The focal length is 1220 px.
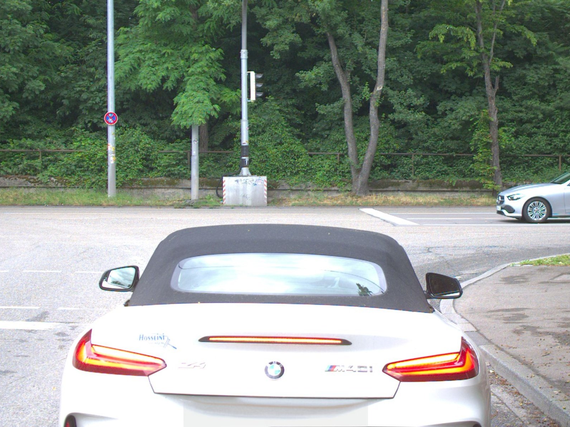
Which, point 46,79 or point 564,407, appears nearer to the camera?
point 564,407

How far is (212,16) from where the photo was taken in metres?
40.8

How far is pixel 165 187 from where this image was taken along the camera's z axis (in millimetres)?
40780

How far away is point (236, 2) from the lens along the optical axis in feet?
127

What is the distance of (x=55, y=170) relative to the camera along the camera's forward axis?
1619 inches

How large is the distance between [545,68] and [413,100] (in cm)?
494

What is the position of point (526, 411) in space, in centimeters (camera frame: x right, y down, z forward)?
(168, 137, 847)

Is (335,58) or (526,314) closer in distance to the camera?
(526,314)

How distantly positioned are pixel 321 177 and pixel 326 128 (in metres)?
2.49

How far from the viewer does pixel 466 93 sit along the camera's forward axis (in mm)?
43513

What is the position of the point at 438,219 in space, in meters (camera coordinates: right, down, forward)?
(4.06, 0.16, 32.28)

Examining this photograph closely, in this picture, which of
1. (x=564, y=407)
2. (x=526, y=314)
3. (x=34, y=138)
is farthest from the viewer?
(x=34, y=138)

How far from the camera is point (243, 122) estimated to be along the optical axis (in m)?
41.5

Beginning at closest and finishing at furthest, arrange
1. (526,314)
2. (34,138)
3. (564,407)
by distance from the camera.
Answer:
1. (564,407)
2. (526,314)
3. (34,138)

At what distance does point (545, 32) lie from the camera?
4040 cm

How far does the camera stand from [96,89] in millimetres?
42404

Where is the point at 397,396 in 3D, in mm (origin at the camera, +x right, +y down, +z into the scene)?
(427, 694, 4646)

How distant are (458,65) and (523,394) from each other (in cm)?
3176

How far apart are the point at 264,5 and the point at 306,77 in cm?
316

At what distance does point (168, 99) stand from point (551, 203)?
17.5 m

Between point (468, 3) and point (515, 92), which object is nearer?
point (468, 3)

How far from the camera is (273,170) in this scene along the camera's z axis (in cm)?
4104

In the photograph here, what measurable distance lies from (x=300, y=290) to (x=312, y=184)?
118 ft
